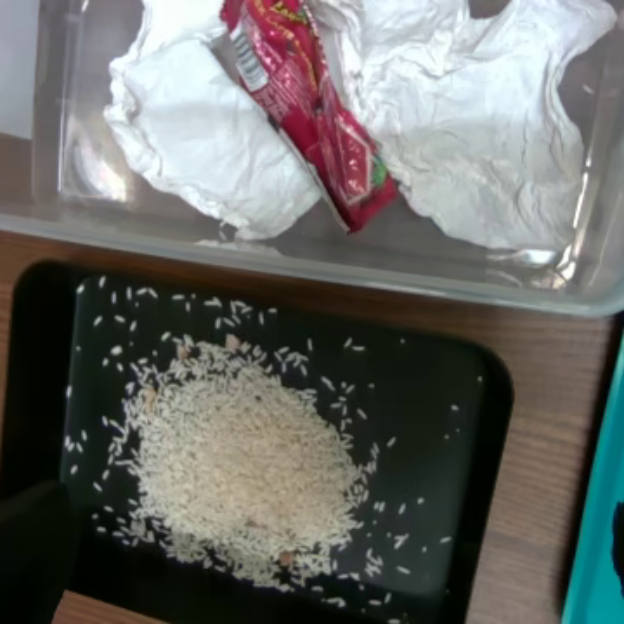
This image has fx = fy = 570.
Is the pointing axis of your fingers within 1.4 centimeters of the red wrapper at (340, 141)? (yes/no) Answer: no
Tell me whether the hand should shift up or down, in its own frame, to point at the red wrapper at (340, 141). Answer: up
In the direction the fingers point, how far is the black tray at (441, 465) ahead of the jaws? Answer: 0.17 meters
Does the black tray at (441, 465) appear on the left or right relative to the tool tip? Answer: right
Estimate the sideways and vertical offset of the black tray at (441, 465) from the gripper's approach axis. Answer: 0.05 meters right, 0.14 meters down
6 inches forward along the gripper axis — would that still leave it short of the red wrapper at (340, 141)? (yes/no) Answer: yes
